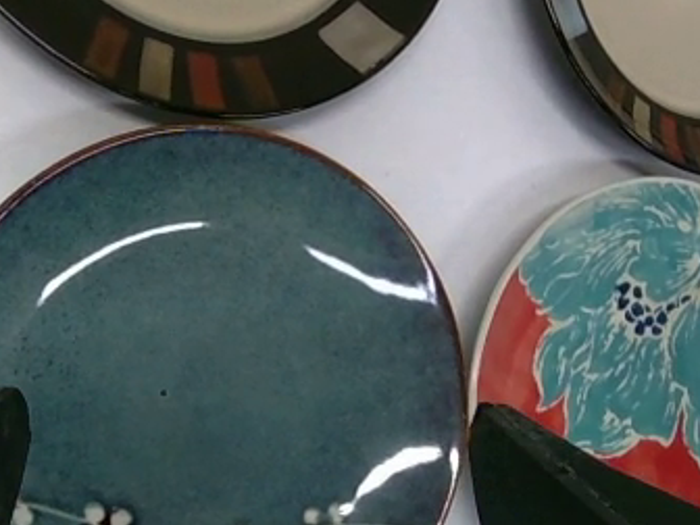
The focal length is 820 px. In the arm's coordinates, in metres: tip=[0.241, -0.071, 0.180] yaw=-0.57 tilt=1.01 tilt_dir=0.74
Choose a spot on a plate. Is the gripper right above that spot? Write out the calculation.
Plate: pixel (219, 323)
Going straight down, the gripper lands at: (92, 394)
Gap right in the image ≈ 0.048 m
Gap up in the image ≈ 0.027 m
Image right, in the arm's axes = (cos(yaw), sin(yaw)) = (cos(-0.57), sin(-0.57)) = (0.842, -0.540)
Image up, in the arm's axes = (-sin(yaw), cos(yaw)) = (0.540, 0.842)
Move = gap right × image right + gap up × image up = 0.048 × (0.842, -0.540) + 0.027 × (0.540, 0.842) = (0.055, -0.003) m
Goal = tip + move = (0.241, -0.071) + (0.055, -0.003) = (0.296, -0.074) m
Length of the move = √(0.055² + (-0.003)²) = 0.055 m
Lined up (within 0.02 m)? 0.055 ≥ 0.02, so no
